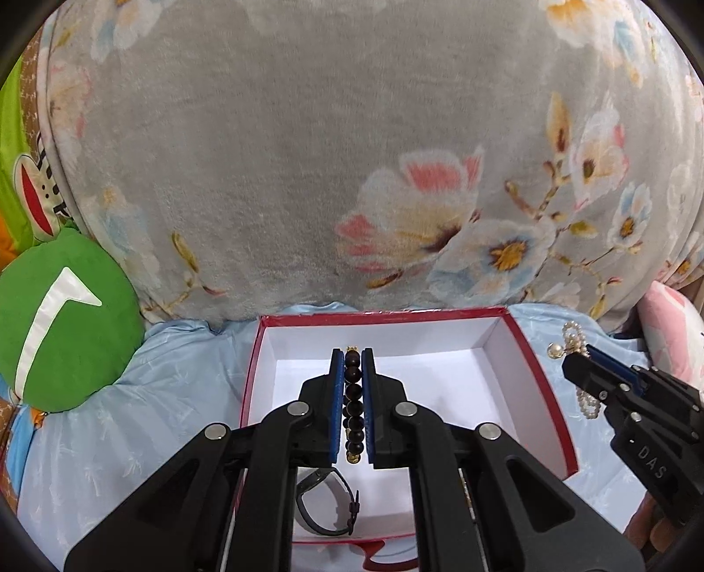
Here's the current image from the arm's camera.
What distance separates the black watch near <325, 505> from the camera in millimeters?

215

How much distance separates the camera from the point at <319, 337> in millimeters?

334

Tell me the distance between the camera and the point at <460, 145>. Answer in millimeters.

248

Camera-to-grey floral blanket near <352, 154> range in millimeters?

256

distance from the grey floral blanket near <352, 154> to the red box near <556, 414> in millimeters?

362

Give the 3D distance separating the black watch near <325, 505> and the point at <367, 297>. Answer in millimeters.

296

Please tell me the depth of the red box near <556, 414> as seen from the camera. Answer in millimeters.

211

